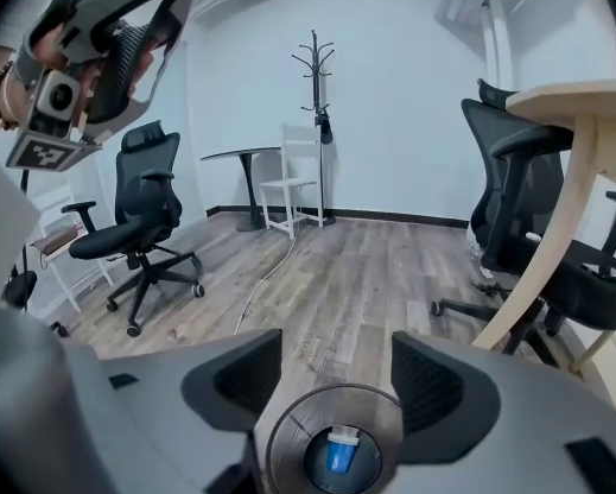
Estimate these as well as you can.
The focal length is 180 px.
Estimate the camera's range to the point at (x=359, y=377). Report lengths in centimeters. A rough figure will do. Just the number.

47

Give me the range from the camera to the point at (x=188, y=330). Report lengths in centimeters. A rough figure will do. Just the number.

68

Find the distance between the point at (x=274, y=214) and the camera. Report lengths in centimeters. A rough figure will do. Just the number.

212

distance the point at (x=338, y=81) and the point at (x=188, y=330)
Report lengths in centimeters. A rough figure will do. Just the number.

203

